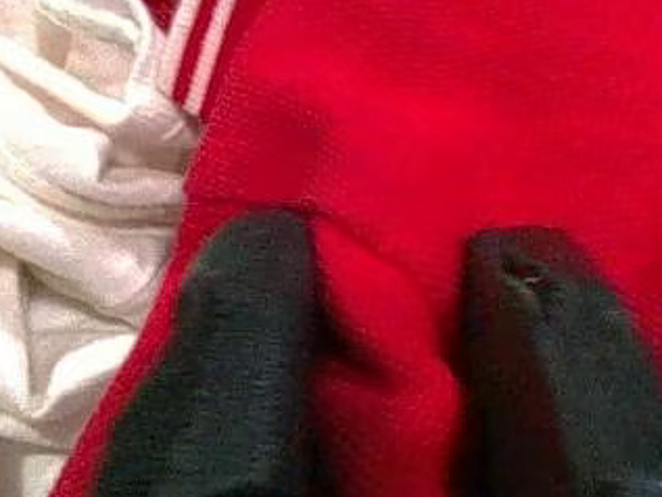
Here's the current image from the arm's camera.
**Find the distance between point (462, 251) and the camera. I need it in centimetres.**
~10 cm.

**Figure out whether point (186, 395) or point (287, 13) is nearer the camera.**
Point (186, 395).

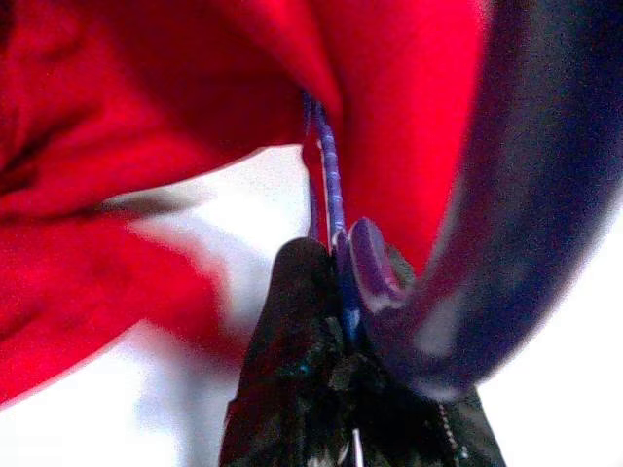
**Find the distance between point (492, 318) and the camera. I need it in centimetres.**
~4 cm.

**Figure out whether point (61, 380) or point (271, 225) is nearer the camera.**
Point (61, 380).

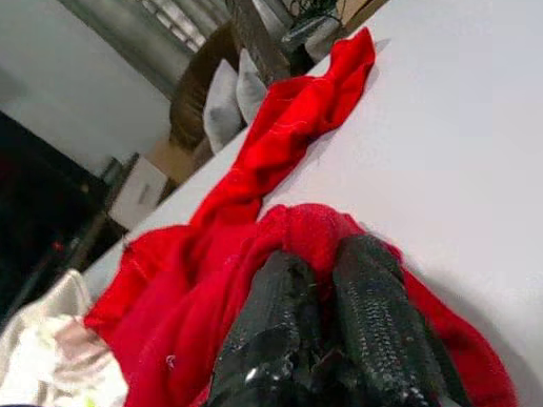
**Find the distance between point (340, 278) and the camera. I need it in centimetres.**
~8 cm.

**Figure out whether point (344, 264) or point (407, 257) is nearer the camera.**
Point (344, 264).

